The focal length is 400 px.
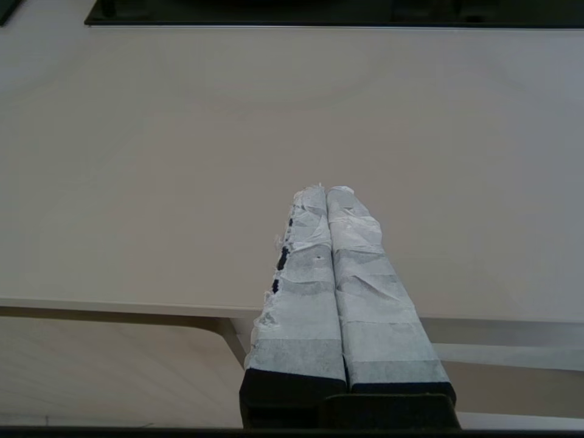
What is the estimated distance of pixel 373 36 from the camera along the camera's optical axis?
37.5 cm

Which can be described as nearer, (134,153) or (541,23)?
(134,153)

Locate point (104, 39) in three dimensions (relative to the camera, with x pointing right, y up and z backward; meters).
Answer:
(-0.183, 0.175, -0.384)

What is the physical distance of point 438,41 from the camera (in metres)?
0.37

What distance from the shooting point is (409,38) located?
1.222 ft

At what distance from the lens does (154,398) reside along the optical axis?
311 millimetres

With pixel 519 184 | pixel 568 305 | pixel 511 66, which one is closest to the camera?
pixel 568 305

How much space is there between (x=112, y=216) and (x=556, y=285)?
28.5cm

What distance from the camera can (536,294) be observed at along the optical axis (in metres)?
0.23

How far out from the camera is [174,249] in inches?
9.92

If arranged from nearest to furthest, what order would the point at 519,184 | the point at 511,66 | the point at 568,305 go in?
the point at 568,305 < the point at 519,184 < the point at 511,66

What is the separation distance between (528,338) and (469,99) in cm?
19.5

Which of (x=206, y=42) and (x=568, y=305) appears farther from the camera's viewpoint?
(x=206, y=42)

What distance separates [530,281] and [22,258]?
316 millimetres

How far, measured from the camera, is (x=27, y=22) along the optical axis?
15.92 inches

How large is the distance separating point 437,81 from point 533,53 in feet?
0.33

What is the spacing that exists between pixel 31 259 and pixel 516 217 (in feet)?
1.04

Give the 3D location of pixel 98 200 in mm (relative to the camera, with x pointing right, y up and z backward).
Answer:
(-135, 13, -275)

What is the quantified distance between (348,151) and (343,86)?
0.07 m

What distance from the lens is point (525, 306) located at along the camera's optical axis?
0.734ft

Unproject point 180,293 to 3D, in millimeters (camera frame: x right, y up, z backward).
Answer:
(-66, -45, -234)

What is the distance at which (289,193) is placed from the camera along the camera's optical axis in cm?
27.2
